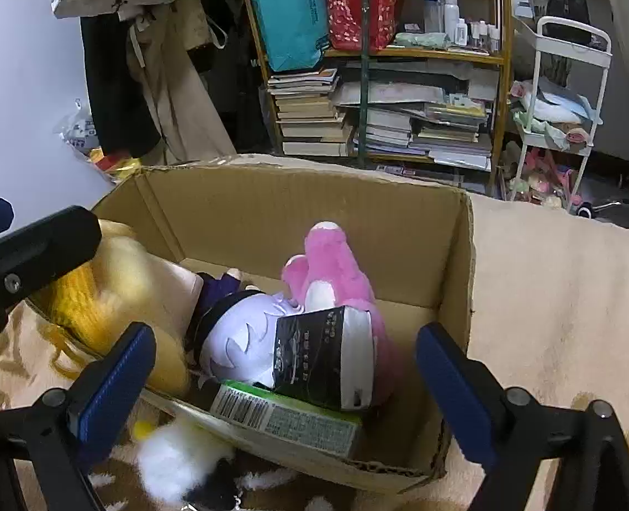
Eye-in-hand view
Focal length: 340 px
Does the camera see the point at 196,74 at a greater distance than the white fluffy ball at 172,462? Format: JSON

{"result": true}

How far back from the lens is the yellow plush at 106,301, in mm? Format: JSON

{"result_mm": 127}

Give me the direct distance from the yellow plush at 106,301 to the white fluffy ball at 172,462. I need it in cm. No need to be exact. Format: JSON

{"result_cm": 10}

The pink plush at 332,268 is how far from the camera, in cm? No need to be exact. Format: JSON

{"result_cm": 20}

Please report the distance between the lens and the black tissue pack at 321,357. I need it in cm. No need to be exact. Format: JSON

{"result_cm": 15}

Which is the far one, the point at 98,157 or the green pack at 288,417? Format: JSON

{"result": "point at 98,157"}

